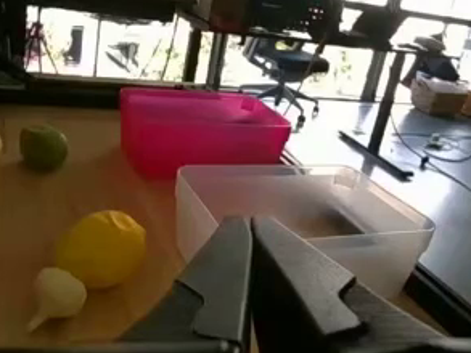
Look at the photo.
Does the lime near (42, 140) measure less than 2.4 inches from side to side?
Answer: yes
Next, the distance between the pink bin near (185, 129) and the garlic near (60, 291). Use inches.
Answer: 10.1 inches
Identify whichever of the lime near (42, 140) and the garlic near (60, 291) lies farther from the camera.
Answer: the lime
